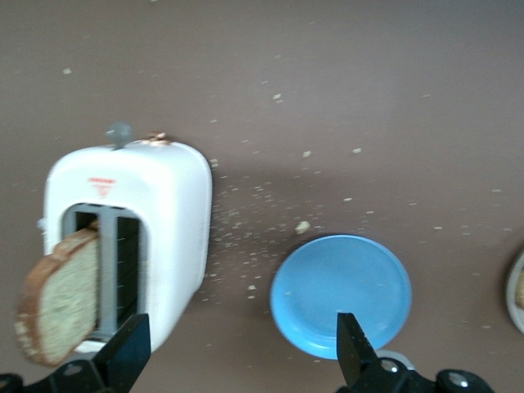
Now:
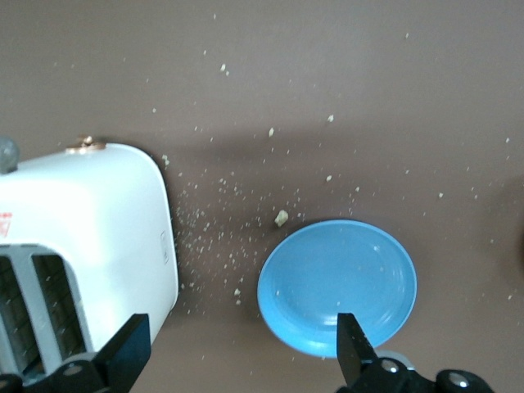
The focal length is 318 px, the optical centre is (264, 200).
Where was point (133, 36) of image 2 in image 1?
[209, 60]
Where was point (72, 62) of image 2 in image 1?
[155, 72]
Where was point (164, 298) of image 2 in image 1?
[194, 281]
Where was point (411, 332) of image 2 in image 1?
[398, 347]
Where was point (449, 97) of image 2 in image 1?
[453, 148]
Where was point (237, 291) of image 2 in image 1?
[252, 287]
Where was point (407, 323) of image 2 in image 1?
[396, 338]
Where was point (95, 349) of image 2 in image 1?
[149, 303]
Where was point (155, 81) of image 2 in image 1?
[219, 98]
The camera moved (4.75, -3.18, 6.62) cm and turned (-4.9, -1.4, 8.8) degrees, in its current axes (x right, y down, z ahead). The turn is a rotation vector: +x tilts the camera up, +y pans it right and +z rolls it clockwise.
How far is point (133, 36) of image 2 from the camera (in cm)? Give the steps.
Match in image 1: (209, 60)
Lens distortion: small
Corrected for the turn = (209, 60) rotated by (4.9, 1.4, -8.8) degrees = (191, 37)
Shift in x = 191 − 133 = 58 px
Pixels from centre = 191 − 264 = -73 px
Depth = (focal length × move right − pixels from centre × move ahead) / shift = (318 × 4.75 − (-73) × 6.62) / 58 = (1510.5 − (-483.26)) / 58 = 1993.76 / 58 = 34.4 cm
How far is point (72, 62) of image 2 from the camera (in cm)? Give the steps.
Match in image 1: (155, 72)
Lens distortion: small
Corrected for the turn = (155, 72) rotated by (4.9, 1.4, -8.8) degrees = (139, 59)
Shift in x = 139 − 72 = 67 px
Pixels from centre = 139 − 264 = -125 px
Depth = (focal length × move right − pixels from centre × move ahead) / shift = (318 × 4.75 − (-125) × 6.62) / 67 = (1510.5 − (-827.5)) / 67 = 2338 / 67 = 34.9 cm
